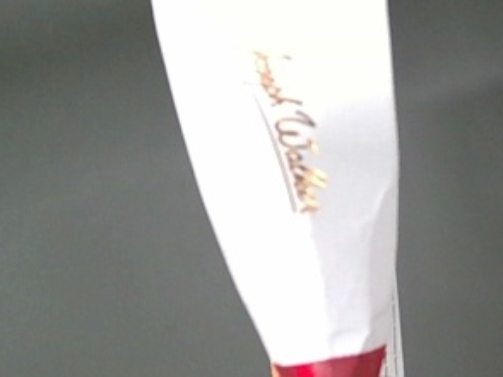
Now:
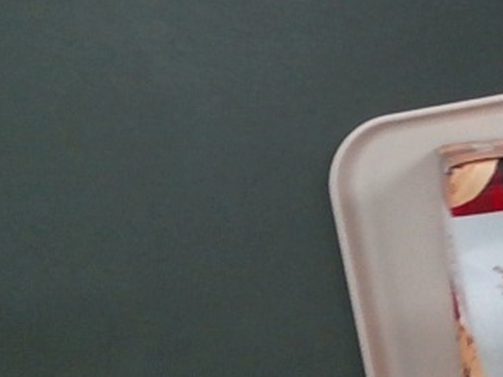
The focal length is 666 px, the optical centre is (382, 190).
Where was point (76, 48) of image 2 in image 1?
out of view
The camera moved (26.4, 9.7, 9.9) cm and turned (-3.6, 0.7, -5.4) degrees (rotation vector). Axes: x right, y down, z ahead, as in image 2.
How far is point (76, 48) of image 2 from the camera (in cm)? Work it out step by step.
In image 1: out of view, so can't triangulate
Estimated depth ≈ 31.0 cm
